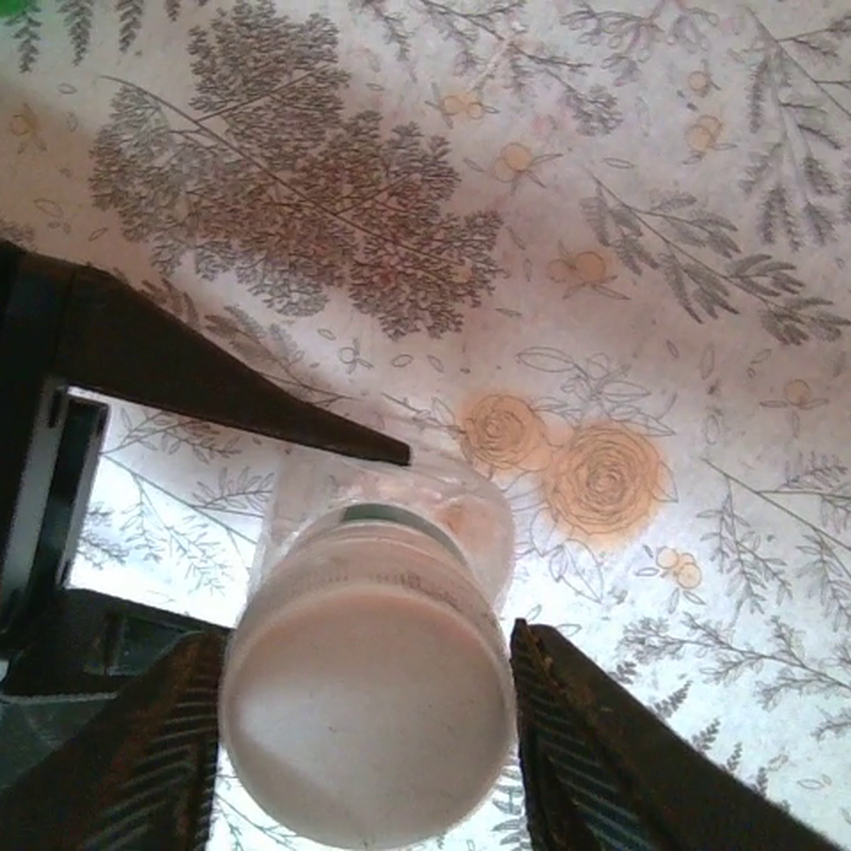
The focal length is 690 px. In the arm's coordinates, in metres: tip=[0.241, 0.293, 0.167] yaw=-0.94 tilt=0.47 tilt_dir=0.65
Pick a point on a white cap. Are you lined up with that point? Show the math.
White cap: at (369, 711)
Spot straight below the gripper: (369, 663)
Error right in the image ≈ 0.000 m
Error up in the image ≈ -0.004 m
Image right, in the arm's axes = (cos(yaw), sin(yaw)) = (cos(-0.94), sin(-0.94)) = (0.590, -0.808)
Image up, in the arm's axes = (-sin(yaw), cos(yaw)) = (0.808, 0.590)
Move = error right · image right + error up · image up = 0.000 · (0.590, -0.808) + (-0.004) · (0.808, 0.590) = (-0.003, -0.002) m
Goal = tip + move = (0.241, 0.293) + (-0.003, -0.002) = (0.238, 0.291) m
Length of the move = √((-0.003)² + (-0.002)²) = 0.004 m
Lined up (within 0.02 m)? 0.004 < 0.02, so yes
